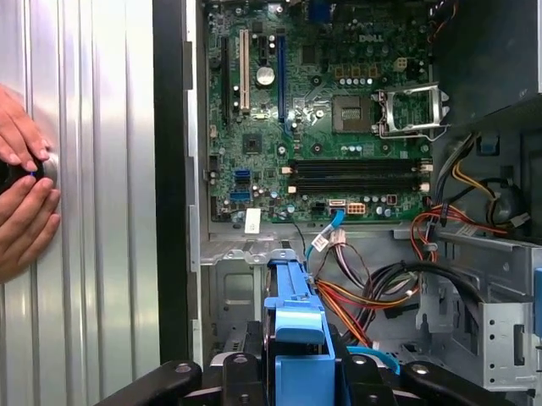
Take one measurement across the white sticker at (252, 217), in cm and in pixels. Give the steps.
Real size ≈ 2.3 cm
Opposite edges: (251, 232), (253, 208)
Apparent size = √((253 - 251)² + (232 - 208)²) = 24 px
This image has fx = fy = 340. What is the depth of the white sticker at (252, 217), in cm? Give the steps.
Depth = focal length · real size / apparent size = 340 · 2.3 / 24 = 32.6 cm
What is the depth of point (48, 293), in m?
0.39
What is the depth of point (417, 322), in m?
0.33
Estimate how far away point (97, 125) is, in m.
0.39
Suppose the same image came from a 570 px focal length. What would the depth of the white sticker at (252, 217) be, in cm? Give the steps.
Depth = focal length · real size / apparent size = 570 · 2.3 / 24 = 54.6 cm
